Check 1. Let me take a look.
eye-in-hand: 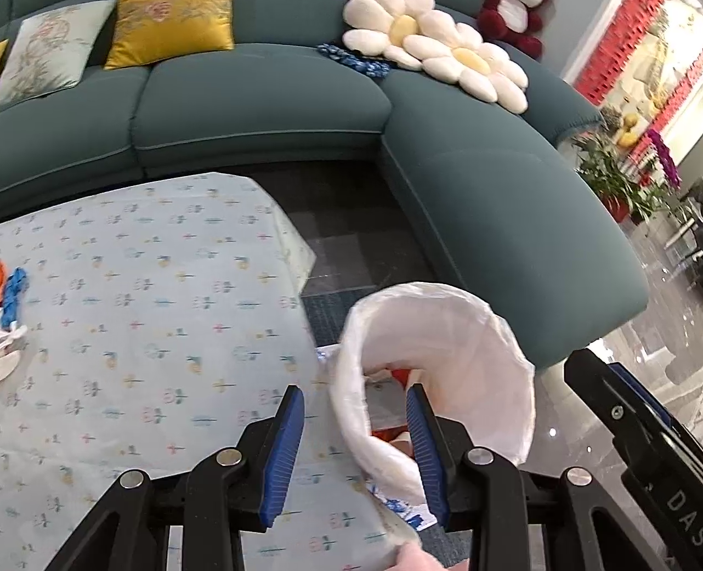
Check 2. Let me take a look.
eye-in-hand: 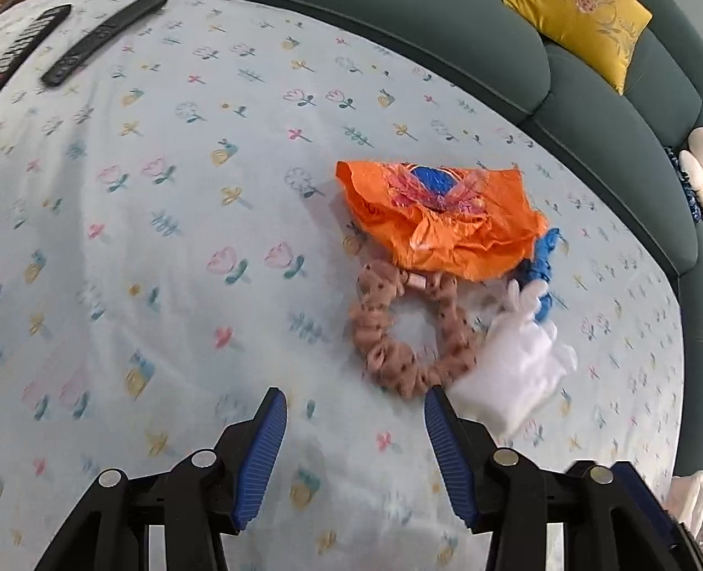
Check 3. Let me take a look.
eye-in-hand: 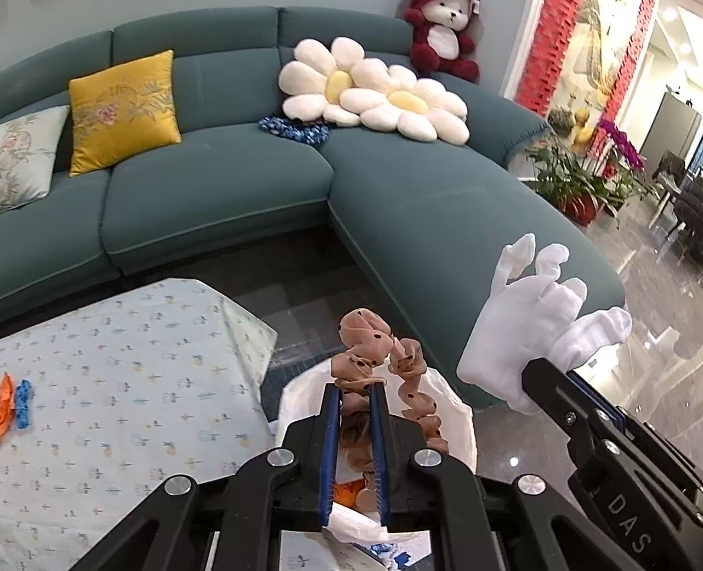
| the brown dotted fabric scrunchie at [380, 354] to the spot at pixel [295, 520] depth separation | 0.07 meters |
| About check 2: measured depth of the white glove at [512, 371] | 0.16 meters |
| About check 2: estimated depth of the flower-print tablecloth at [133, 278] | 0.15 meters |
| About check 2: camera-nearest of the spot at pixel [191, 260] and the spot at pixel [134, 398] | the spot at pixel [134, 398] |
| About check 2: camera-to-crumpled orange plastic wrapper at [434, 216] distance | 0.17 meters |
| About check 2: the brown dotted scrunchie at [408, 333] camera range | 0.18 meters |
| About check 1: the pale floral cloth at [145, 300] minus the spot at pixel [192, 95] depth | -0.35 meters |
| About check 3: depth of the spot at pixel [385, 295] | 0.81 meters |
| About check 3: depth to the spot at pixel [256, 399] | 0.42 meters |
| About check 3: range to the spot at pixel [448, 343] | 0.64 meters |
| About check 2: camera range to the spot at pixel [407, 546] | 0.14 meters |
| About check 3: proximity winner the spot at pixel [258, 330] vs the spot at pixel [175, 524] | the spot at pixel [175, 524] |
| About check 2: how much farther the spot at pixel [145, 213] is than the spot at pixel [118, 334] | 0.02 meters |
